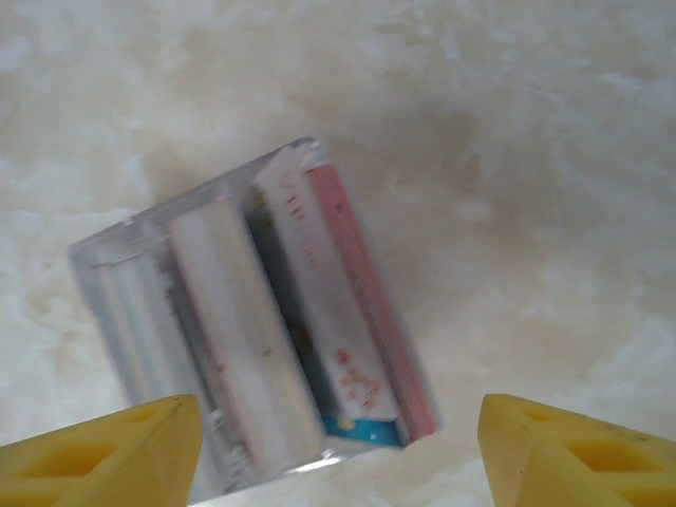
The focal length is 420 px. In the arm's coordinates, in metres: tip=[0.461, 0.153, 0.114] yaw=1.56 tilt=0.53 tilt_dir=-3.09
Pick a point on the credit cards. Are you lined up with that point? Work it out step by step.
Credit cards: at (326, 306)
Where the gripper would land: (344, 380)
Gap right in the picture ≈ -0.005 m
Gap up in the picture ≈ 0.023 m
Picture right, in the arm's axes = (cos(yaw), sin(yaw)) = (cos(1.56), sin(1.56)) = (0.011, 1.000)
Picture up, in the arm's axes = (-sin(yaw), cos(yaw)) = (-1.000, 0.011)
Move = gap right × picture right + gap up × picture up = -0.005 × (0.011, 1.000) + 0.023 × (-1.000, 0.011) = (-0.023, -0.005) m
Target = tip + move = (0.461, 0.153) + (-0.023, -0.005) = (0.438, 0.148) m
Length of the move = √((-0.023)² + (-0.005)²) = 0.024 m
Lined up (within 0.02 m)? 0.024 ≥ 0.02, so no
